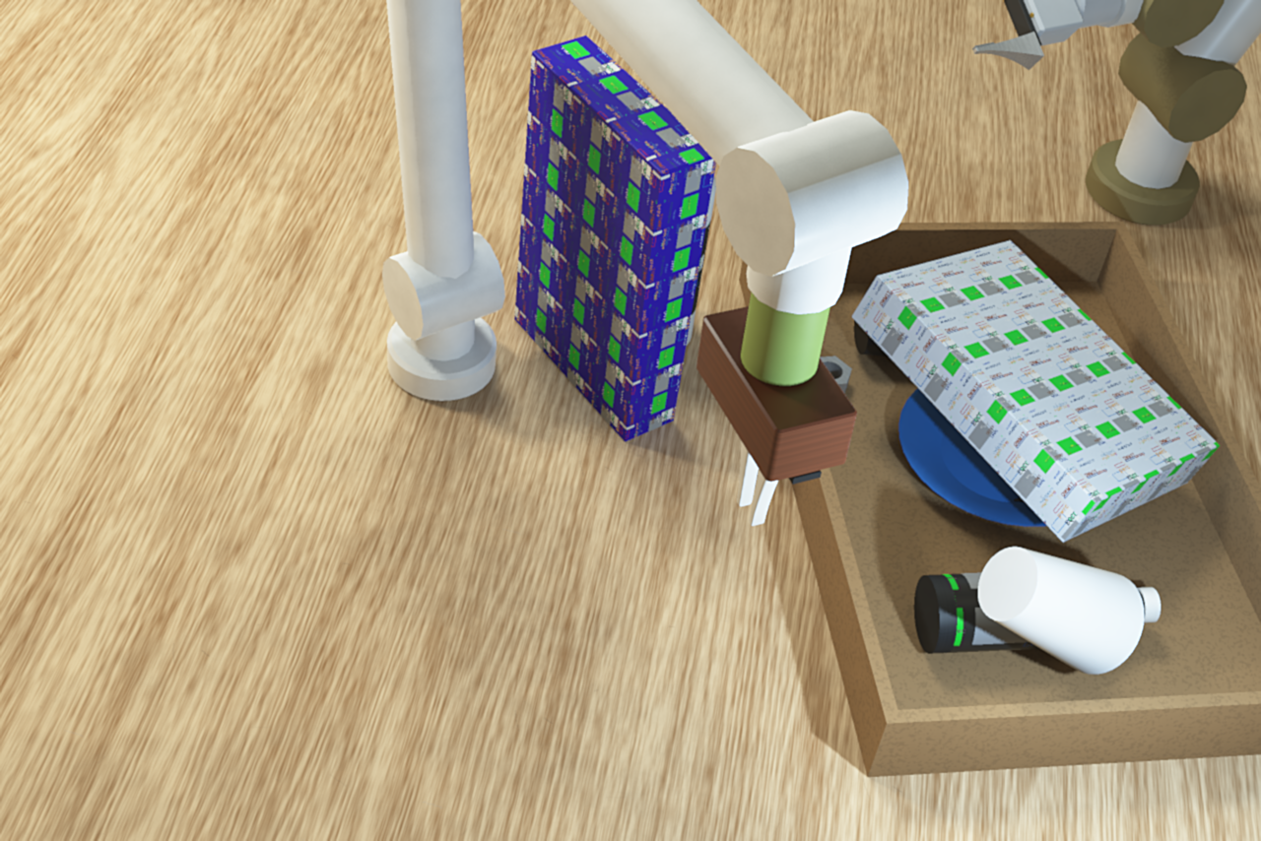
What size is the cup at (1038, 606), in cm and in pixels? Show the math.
Physical size ≈ 13.3 cm
Edge pixels: (979, 590), (1140, 634)
Size in the image = √((1140 − 979)² + (634 − 590)²) = 167 px
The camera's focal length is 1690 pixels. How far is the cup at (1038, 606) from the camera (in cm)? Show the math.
Distance from the camera = focal length × physical size ÷ size in the image = 1690 × 13.3 ÷ 167 = 134.6 cm
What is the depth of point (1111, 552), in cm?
153.1
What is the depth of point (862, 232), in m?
1.001
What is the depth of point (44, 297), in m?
1.633
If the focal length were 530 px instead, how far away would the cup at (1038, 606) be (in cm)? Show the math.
Distance from the camera = focal length × physical size ÷ size in the image = 530 × 13.3 ÷ 167 = 42.2 cm
